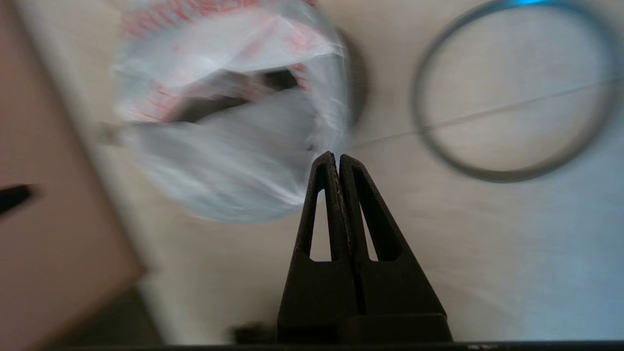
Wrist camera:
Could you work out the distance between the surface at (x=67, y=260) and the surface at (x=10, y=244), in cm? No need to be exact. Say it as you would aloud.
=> eleven centimetres
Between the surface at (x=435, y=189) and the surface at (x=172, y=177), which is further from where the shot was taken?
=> the surface at (x=435, y=189)
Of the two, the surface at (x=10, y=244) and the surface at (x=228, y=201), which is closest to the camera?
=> the surface at (x=228, y=201)
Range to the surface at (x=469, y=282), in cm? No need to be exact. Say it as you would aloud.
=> fifty-five centimetres
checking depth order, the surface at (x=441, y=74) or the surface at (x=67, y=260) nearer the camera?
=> the surface at (x=441, y=74)
